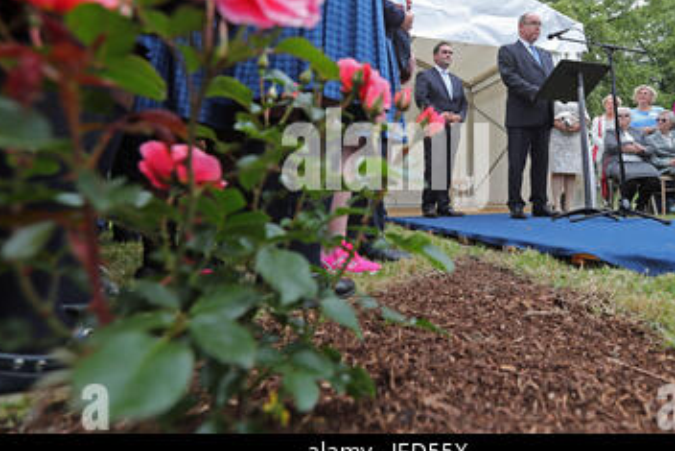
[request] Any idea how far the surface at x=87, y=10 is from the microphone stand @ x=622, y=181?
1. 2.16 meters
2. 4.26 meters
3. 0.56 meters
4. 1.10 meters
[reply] 2. 4.26 meters
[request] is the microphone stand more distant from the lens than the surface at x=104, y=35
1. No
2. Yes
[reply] 2. Yes
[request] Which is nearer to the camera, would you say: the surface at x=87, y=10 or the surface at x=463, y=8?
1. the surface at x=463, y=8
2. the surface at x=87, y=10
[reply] 2. the surface at x=87, y=10
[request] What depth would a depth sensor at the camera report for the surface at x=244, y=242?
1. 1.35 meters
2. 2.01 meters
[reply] 1. 1.35 meters
